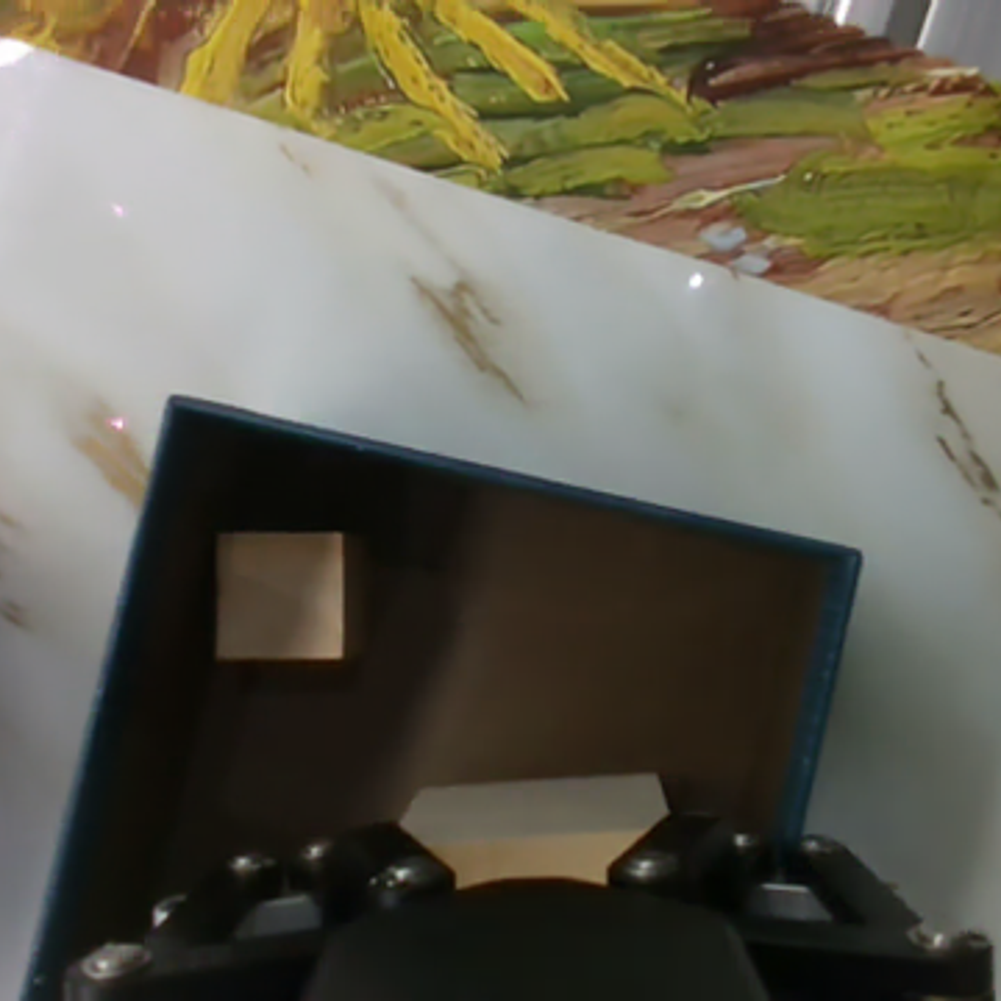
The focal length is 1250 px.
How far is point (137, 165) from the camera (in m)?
0.334
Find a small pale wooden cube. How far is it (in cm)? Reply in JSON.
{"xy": [282, 568], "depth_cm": 29.6}
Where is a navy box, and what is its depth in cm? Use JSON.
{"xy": [604, 629], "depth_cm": 32.2}
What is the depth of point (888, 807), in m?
0.320
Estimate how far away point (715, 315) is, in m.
0.326
